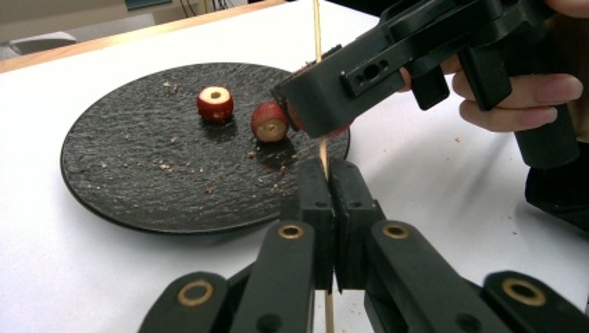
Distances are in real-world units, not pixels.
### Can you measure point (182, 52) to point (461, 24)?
35.7 centimetres.

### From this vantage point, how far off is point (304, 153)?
22.9 centimetres.

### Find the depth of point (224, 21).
46.7 centimetres.

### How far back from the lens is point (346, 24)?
48.3 centimetres.

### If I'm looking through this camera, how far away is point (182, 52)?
38.0 centimetres.

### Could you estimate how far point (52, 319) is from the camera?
14.8 centimetres.

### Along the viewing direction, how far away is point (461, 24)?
9.9 centimetres.

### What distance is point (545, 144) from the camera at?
15.3 centimetres.

